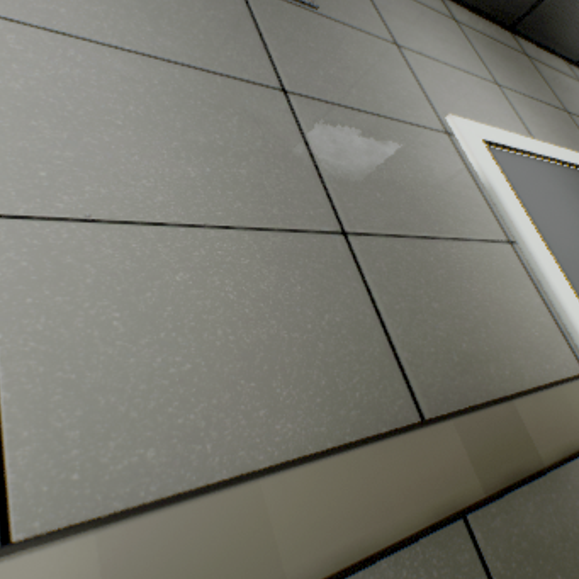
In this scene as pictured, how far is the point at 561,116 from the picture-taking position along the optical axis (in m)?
3.11

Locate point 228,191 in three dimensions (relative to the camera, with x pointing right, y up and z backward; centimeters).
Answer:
(-14, 22, -119)

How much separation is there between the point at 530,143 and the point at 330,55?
1.18 m

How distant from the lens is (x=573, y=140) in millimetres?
2995

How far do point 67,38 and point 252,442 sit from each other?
922mm

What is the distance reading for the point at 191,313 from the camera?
3.24 feet

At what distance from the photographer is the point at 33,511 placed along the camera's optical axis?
0.72 metres

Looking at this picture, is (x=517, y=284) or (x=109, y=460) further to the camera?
(x=517, y=284)

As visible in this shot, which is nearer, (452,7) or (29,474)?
(29,474)

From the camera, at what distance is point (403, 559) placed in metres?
1.01

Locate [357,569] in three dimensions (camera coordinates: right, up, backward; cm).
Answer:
(10, -42, -89)

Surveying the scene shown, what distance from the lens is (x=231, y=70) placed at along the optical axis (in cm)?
142

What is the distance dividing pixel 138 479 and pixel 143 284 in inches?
12.5

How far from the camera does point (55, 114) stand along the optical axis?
1.01m

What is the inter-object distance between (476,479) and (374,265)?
1.70 ft

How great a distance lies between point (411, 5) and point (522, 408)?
2100 millimetres

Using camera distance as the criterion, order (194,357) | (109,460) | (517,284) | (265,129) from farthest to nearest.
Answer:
(517,284) → (265,129) → (194,357) → (109,460)

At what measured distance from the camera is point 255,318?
1070 millimetres

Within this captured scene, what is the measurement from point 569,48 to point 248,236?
381cm

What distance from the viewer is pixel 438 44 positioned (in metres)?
2.51

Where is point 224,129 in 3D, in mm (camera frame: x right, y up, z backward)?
(-158, 394, -1285)

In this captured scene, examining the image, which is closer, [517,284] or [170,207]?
[170,207]

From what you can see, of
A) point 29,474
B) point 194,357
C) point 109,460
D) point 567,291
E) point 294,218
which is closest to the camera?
point 29,474
